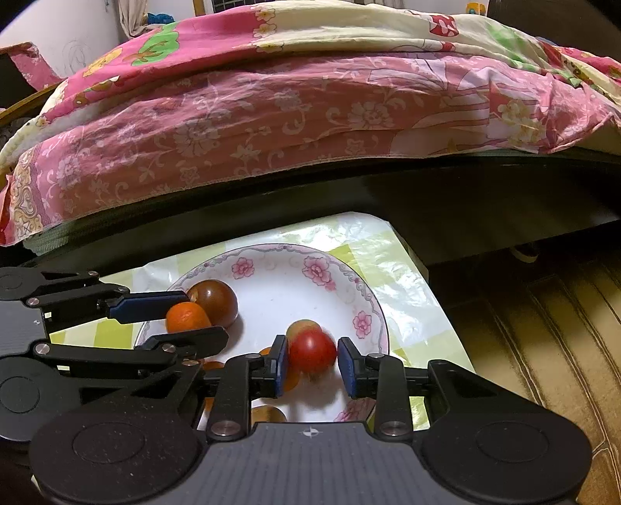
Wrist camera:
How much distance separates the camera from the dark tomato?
188mm
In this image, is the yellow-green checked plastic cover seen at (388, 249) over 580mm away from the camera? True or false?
false
